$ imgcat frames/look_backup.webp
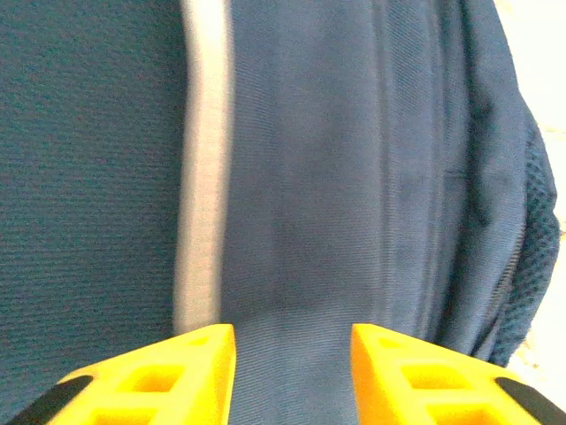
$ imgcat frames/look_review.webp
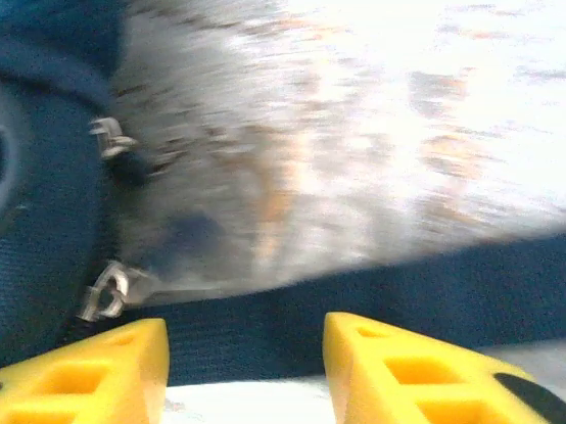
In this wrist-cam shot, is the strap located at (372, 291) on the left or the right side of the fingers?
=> right
